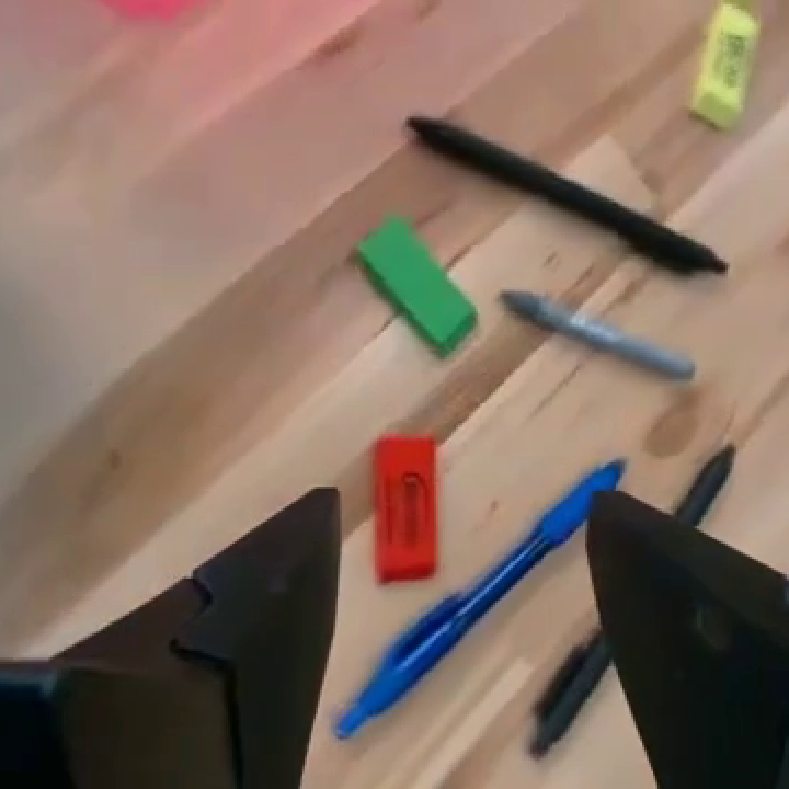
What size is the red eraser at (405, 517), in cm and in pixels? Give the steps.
Real size ≈ 5.1 cm
Edge pixels: (405, 435), (405, 581)
Size in the image = 581 - 435 = 146 px
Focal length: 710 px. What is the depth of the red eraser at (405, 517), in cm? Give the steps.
Depth = focal length · real size / size in the image = 710 · 5.1 / 146 = 24.8 cm
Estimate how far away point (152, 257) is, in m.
0.22
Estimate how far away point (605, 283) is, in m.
0.28
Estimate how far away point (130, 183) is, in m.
0.22
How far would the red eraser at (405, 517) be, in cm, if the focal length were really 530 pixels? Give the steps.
Depth = focal length · real size / size in the image = 530 · 5.1 / 146 = 18.5 cm
